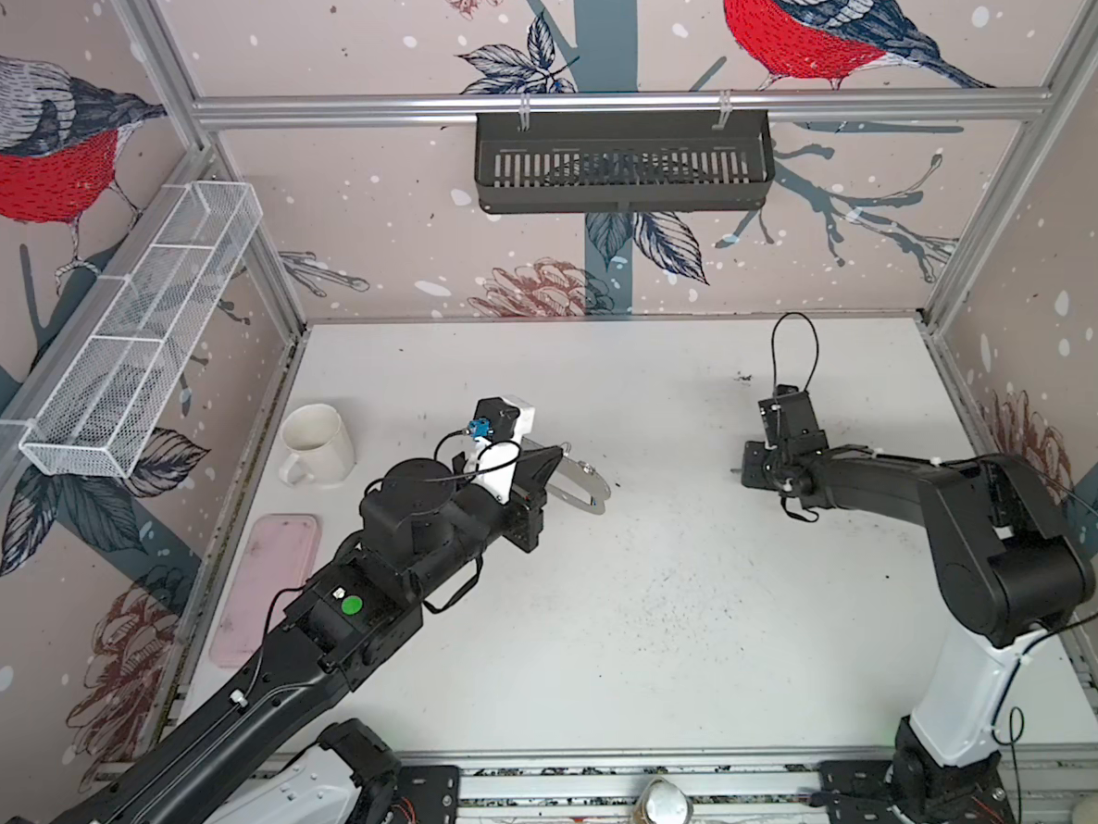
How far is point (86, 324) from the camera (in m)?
0.741
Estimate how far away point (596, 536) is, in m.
0.964
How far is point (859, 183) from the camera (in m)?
1.084
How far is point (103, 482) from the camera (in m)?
0.806
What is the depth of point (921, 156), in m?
1.043
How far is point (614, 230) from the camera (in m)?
1.168
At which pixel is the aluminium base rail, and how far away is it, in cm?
(505, 804), 75.9 cm
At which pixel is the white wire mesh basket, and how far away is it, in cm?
(152, 313), 82.9 cm
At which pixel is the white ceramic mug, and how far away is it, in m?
(318, 443), 0.958 m
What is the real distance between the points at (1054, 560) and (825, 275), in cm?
79.1
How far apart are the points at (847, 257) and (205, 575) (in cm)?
116.8
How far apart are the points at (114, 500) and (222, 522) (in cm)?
23.4
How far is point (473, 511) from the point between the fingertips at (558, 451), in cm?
13.1
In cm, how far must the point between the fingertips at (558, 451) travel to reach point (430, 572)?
19.4
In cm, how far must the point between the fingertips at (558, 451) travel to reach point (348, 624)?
26.9
